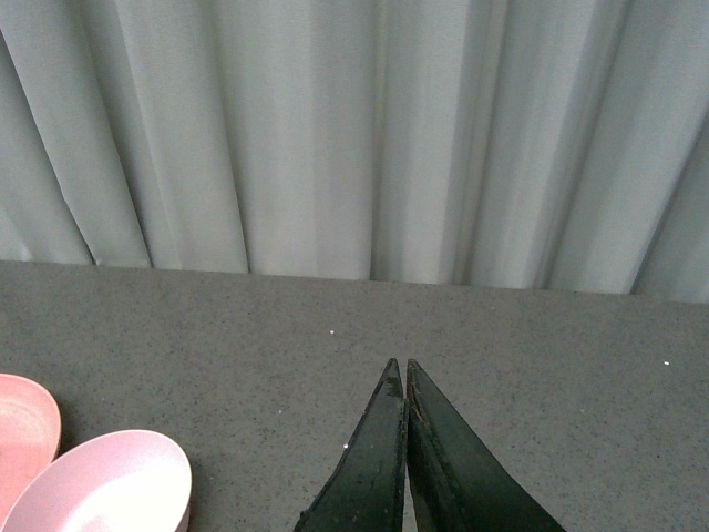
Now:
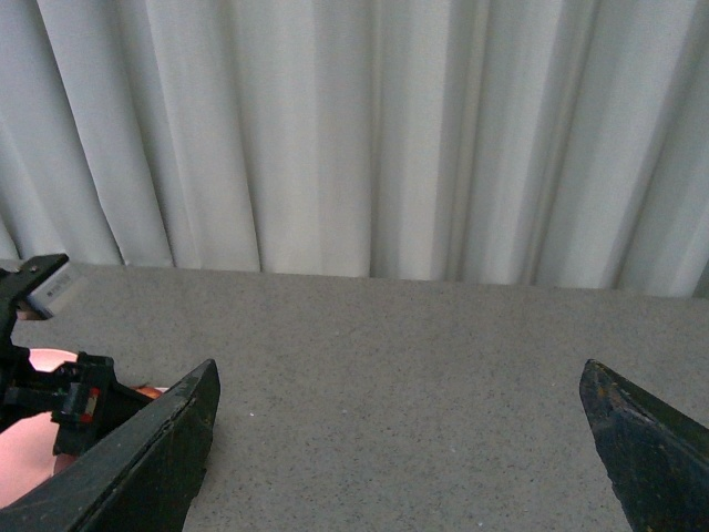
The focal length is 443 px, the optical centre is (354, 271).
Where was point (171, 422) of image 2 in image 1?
on the gripper
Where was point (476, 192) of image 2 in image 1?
[491, 186]
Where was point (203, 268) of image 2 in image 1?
[184, 269]
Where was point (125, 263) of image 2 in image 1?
[96, 263]
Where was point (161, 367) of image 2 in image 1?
[134, 391]
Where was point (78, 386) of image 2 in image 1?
moved
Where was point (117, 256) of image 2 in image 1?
[87, 255]
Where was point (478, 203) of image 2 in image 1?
[491, 199]
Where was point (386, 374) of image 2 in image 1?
hidden
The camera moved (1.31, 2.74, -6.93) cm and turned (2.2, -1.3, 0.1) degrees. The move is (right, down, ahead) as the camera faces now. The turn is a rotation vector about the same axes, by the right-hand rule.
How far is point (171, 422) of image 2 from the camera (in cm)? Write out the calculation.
Match in image 1: it moves with the camera, so can't triangulate
Depth ~ 7.7 cm
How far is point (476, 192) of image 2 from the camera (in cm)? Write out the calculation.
Match in image 1: (491, 186)
Lens distortion: small
With the camera's turn undone = (491, 186) rotated by (-2.2, 1.3, -0.1) degrees = (501, 203)
Disparity in x = 501 - 476 = 25 px
Pixels from centre = 501 - 354 = 147 px
Depth = (focal length * move right - pixels from centre * move ahead) / disparity = (443 * 1.31 - 147 * (-6.93)) / 25 = (580.33 - (-1018.71)) / 25 = 1599.04 / 25 = 64.0 cm
